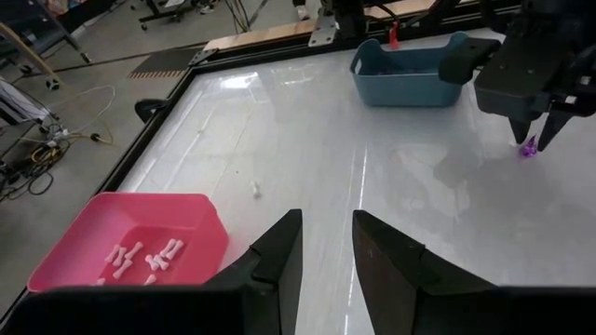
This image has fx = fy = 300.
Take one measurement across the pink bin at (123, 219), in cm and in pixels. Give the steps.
True span ≈ 19.5 cm
Edge pixels: (57, 243), (227, 234)
Span in the image = √((227 − 57)² + (243 − 234)²) = 170 px
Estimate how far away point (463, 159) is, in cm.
34.6
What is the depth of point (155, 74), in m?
2.94
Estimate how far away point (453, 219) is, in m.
0.30
